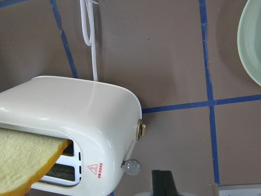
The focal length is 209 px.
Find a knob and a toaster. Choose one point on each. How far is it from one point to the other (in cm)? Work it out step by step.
Knob: pixel (133, 166), depth ≈ 28.0 cm
Toaster: pixel (76, 116), depth ≈ 26.7 cm
Gap across the image ≈ 9.8 cm
Depth gap = 28.0 - 26.7 = 1.3 cm
Distance = √(gap across the image² + depth gap²) = √(9.8² + 1.3²) = 9.9 cm
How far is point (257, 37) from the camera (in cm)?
32.2
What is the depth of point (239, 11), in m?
0.319
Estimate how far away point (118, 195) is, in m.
0.498
